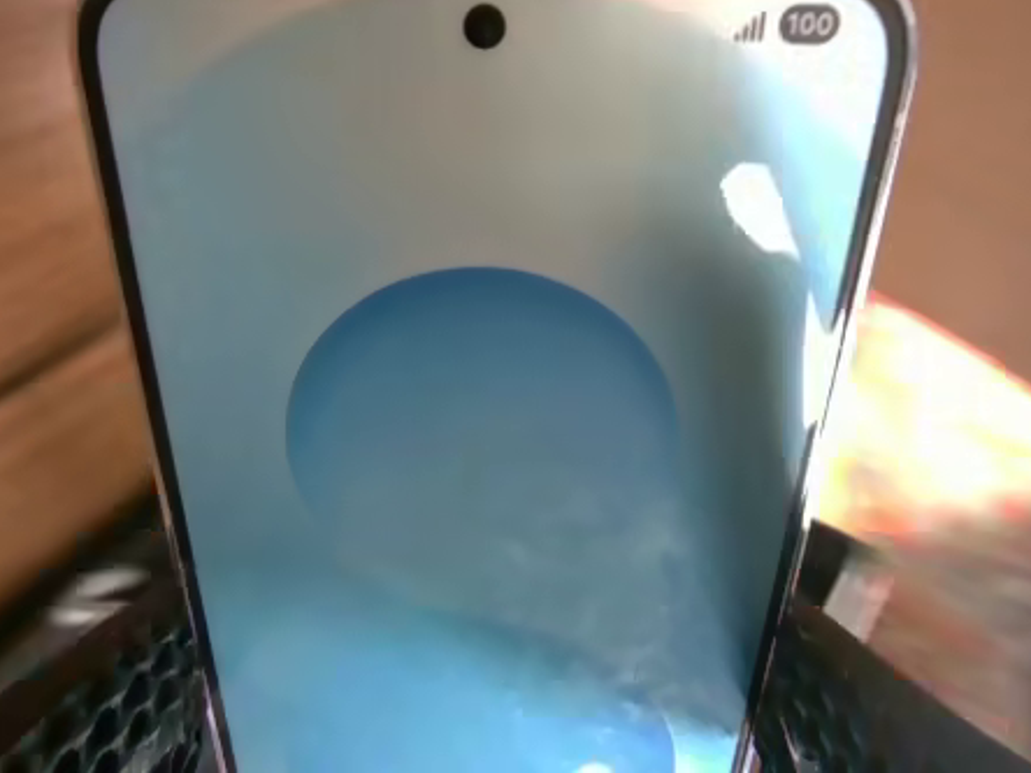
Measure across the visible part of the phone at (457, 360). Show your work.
Real size ≈ 7.2 cm
Endpoints: (140, 360), (837, 360)
Apparent size = 837 - 140 = 697 px
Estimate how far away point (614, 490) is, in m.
0.09
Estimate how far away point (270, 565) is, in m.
0.09
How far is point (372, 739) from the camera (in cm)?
9.8
